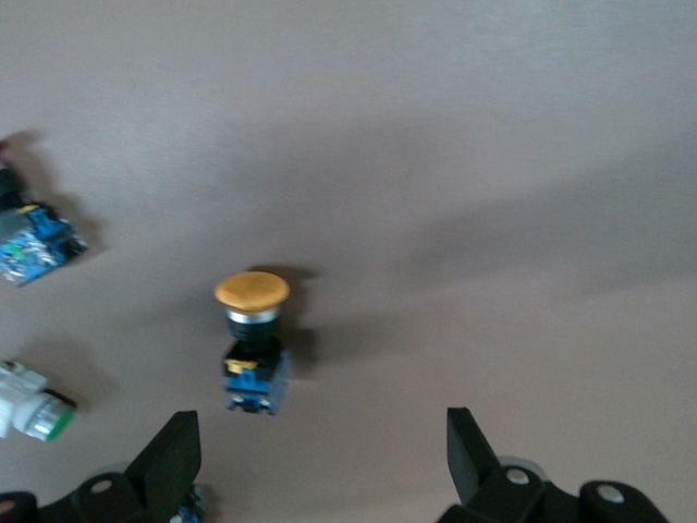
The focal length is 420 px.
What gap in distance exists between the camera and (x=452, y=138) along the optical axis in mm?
211

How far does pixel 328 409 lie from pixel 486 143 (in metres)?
0.195

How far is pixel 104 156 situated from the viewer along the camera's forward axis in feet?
0.784

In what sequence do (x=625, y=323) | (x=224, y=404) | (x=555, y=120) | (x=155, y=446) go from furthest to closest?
(x=224, y=404) > (x=625, y=323) > (x=555, y=120) > (x=155, y=446)

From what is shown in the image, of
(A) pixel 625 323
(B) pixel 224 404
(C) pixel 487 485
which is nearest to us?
(C) pixel 487 485

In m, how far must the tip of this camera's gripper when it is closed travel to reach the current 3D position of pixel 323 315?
0.099

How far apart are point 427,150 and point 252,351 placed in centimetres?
14.5

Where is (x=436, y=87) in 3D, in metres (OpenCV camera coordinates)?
(0.041, -0.085, 0.203)

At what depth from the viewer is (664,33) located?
7.19 inches

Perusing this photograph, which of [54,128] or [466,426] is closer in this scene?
[466,426]

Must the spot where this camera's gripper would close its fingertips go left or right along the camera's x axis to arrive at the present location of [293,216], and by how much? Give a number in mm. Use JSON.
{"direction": "left", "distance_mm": 22}

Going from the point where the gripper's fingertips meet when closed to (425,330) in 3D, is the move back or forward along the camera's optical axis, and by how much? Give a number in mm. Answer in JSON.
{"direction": "forward", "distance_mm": 90}

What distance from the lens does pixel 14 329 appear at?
297 mm

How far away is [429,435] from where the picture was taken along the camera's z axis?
0.929 ft

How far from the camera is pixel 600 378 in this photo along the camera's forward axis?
0.250m

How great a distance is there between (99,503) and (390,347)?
7.24 inches

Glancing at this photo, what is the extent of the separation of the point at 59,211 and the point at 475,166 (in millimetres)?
247

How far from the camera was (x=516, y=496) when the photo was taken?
0.097 meters

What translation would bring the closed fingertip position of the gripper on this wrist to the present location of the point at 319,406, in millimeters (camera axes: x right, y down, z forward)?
(-11, 38, 122)

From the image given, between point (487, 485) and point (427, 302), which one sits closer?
point (487, 485)

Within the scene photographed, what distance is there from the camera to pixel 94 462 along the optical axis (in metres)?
0.341

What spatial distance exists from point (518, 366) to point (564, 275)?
2.50 inches

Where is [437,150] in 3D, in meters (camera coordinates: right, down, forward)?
(0.044, -0.057, 0.214)

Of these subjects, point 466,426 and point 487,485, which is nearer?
point 487,485

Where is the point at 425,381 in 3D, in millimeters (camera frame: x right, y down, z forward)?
(47, 75, 267)

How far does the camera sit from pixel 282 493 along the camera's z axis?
0.323m

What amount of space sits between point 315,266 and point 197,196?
0.078 m
